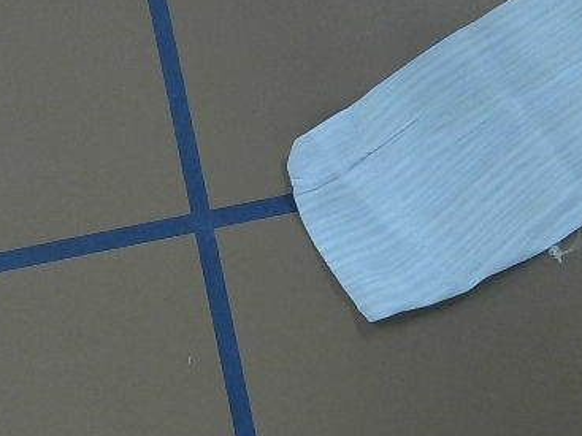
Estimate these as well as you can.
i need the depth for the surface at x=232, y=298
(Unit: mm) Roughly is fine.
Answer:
375
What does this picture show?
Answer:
A piece of light blue, finely ribbed fabric lies on a brownish-grey surface marked with crossing dark blue lines.
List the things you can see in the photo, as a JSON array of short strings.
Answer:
["piece of fabric", "crossing lines", "flat surface"]
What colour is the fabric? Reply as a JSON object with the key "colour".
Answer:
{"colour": "light blue"}
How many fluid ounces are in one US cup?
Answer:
8 fluid ounces
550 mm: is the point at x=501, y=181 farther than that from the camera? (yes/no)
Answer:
No.
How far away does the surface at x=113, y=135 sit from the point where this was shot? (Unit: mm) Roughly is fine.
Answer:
382
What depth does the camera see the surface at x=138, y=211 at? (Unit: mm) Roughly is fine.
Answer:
377
